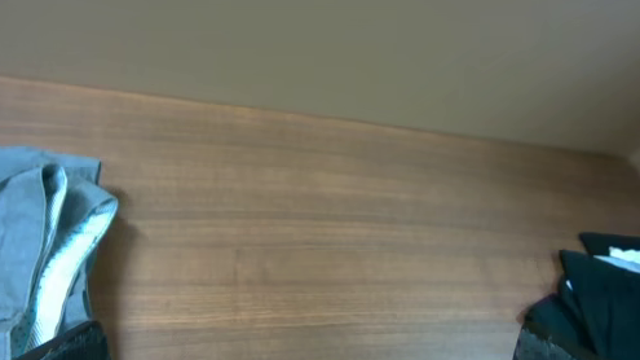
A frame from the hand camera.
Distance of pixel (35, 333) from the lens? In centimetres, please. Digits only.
33.8
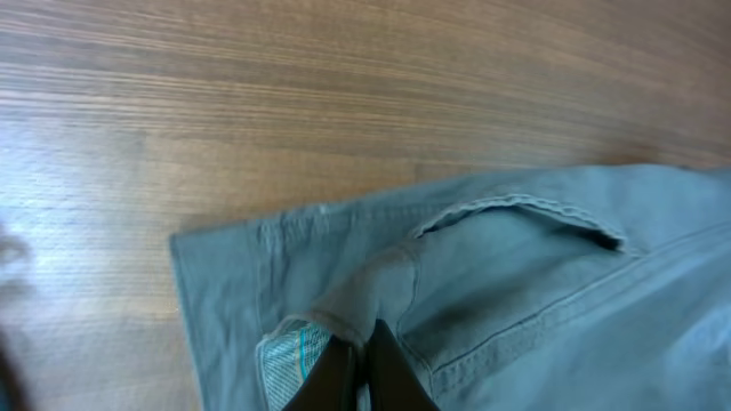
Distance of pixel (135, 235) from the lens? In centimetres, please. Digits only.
18.9
